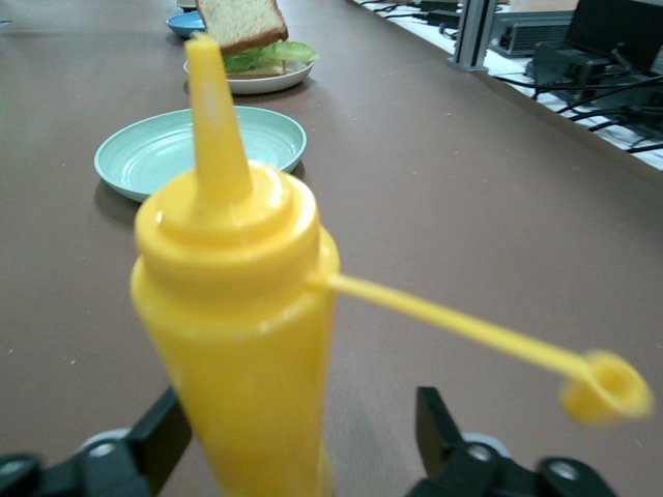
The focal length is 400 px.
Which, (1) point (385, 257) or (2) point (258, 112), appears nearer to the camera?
(1) point (385, 257)

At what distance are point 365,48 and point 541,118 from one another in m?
0.41

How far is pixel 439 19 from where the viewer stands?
1009 mm

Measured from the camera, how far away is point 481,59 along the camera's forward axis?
67.9cm

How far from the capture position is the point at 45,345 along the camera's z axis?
0.770 feet

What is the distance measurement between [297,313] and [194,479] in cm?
14.3

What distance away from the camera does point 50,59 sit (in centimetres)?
71.6

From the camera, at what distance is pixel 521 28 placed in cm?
74.8

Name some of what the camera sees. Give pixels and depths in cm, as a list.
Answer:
- bottle [233,311]: 7.6 cm
- blue plate [186,22]: 90.7 cm

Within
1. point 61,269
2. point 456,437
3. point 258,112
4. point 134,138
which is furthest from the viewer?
point 258,112

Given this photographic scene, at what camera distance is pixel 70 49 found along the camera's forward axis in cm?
76.9

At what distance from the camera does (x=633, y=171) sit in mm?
408

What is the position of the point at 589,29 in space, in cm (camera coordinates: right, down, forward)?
(37.2, -32.1, 57.8)

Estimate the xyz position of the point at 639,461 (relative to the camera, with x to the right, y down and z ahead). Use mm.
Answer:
(143, 99, 186)

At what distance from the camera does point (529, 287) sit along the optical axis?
27.4 cm

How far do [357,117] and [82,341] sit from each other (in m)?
0.40

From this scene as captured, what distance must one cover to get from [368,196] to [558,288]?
17.0 centimetres

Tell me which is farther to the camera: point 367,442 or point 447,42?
point 447,42
